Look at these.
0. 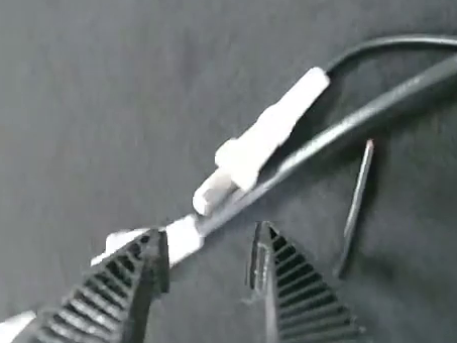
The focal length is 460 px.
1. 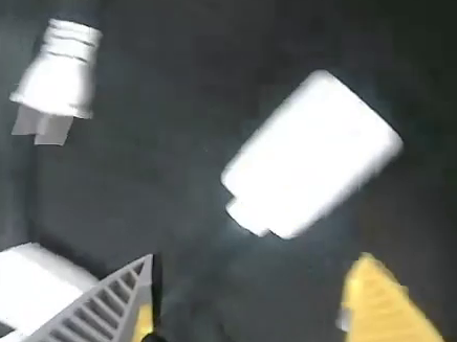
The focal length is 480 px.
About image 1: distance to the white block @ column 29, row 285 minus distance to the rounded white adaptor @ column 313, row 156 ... 0.03 meters.
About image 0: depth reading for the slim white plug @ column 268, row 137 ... 0.15 meters.
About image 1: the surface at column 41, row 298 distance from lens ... 0.20 meters.
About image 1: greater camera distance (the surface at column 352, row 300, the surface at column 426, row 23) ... The surface at column 426, row 23.
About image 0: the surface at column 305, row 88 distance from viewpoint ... 0.14 meters.
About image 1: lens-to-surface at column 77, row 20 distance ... 0.20 meters.
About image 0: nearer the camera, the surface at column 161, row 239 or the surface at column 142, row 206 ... The surface at column 161, row 239.
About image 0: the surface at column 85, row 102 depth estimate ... 0.20 meters.
